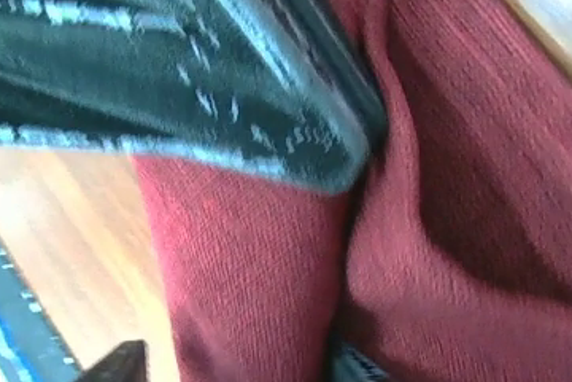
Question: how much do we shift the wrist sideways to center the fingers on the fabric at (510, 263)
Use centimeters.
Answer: Roughly 4.8 cm to the right for the fabric at (510, 263).

